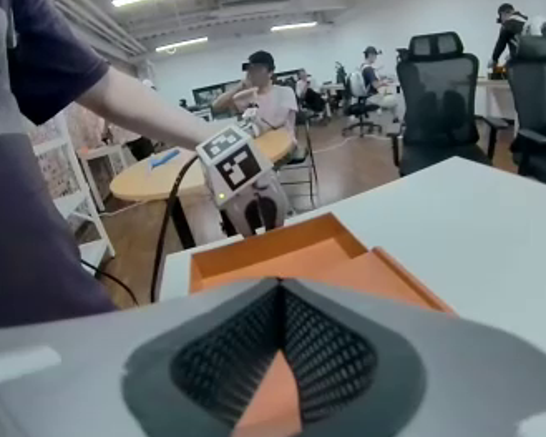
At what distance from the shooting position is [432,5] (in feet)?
8.020

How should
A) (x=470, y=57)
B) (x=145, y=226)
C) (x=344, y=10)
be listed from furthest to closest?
1. (x=344, y=10)
2. (x=145, y=226)
3. (x=470, y=57)

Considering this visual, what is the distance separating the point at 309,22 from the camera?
399.1 centimetres

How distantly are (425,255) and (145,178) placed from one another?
42.77 inches

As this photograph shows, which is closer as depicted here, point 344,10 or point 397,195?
point 397,195

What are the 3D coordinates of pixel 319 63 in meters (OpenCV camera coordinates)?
(0.920, -3.057, 4.318)

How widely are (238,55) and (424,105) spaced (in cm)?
417.7

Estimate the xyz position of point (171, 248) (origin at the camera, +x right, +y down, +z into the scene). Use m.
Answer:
(-0.745, 0.237, 1.834)

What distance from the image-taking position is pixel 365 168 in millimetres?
2363

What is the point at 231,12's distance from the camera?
10.925ft

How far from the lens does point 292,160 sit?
195.6 centimetres

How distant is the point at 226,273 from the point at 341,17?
219.09 inches

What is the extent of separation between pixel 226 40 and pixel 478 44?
4.294 m

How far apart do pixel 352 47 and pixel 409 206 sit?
505.1 centimetres

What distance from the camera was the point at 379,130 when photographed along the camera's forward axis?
3272 mm

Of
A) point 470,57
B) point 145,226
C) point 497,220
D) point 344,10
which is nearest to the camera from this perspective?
point 497,220

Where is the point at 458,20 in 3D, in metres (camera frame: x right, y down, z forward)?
(2.582, -2.588, 2.217)

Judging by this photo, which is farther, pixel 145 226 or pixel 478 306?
pixel 145 226

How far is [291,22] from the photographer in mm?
4112

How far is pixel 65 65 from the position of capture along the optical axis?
0.276 m

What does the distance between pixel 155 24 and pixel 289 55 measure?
105.99 inches

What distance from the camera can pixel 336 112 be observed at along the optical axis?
4.465 meters

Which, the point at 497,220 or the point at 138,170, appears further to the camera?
the point at 138,170
